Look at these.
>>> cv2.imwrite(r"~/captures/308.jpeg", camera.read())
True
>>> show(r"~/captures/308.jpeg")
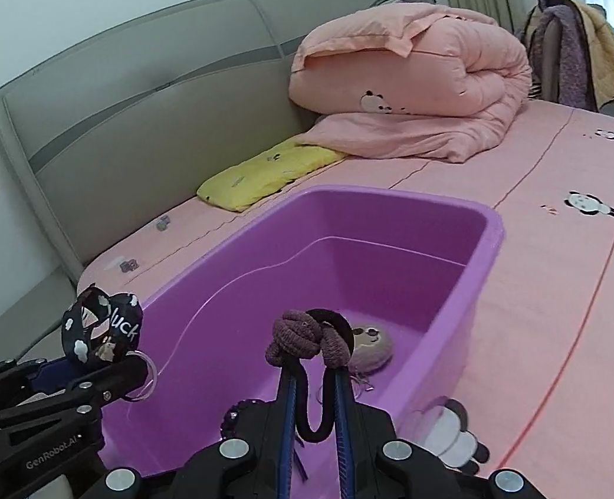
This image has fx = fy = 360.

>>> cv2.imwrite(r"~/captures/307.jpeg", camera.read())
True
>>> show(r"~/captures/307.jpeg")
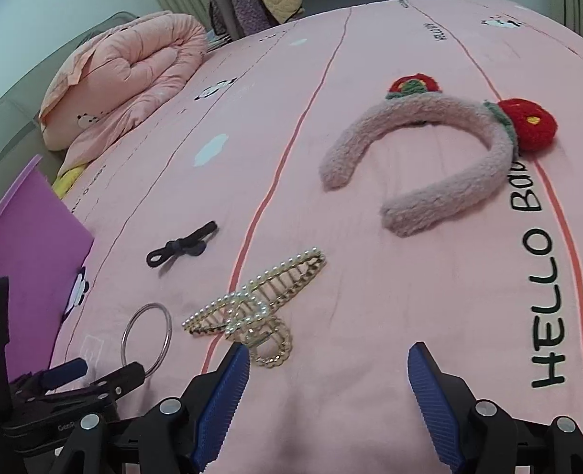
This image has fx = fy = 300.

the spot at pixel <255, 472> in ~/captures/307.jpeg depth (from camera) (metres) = 0.128
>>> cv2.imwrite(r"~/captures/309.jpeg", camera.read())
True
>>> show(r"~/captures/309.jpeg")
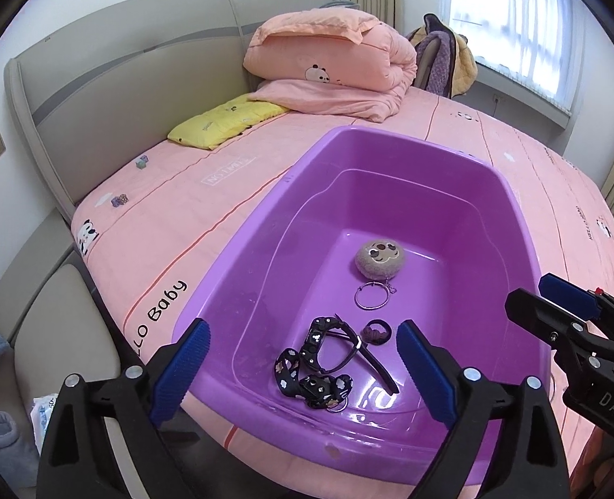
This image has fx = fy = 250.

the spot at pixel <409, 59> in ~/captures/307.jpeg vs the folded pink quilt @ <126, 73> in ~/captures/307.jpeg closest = spot at pixel <409, 59> in ~/captures/307.jpeg
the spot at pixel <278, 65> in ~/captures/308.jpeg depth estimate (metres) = 1.140
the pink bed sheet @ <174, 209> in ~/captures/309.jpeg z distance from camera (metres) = 0.488
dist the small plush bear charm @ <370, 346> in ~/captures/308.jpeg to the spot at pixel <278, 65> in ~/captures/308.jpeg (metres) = 1.067
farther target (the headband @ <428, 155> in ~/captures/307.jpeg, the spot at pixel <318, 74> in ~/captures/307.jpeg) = spot at pixel <318, 74> in ~/captures/307.jpeg
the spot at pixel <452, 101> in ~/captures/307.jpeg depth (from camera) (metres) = 0.225
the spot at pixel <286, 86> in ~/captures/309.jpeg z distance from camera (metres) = 0.815
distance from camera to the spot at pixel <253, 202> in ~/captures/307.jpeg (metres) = 0.280
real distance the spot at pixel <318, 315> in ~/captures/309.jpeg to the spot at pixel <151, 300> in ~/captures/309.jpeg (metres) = 0.272
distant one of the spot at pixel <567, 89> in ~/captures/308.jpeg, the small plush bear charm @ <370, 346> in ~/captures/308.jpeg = spot at pixel <567, 89> in ~/captures/308.jpeg
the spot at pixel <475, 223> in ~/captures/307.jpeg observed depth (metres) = 0.170
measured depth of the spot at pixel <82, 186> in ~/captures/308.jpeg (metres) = 0.891
